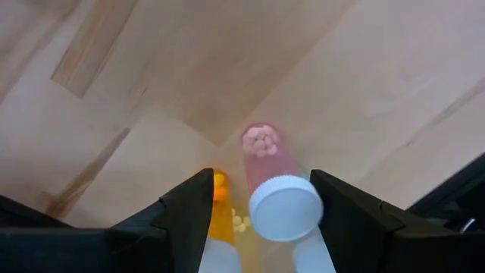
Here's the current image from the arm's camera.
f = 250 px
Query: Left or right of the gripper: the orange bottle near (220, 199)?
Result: Left
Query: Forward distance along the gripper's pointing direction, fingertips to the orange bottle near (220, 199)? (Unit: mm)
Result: 30 millimeters
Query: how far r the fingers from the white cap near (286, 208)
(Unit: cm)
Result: 2.4 centimeters
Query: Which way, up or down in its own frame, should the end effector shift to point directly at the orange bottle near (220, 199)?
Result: Down
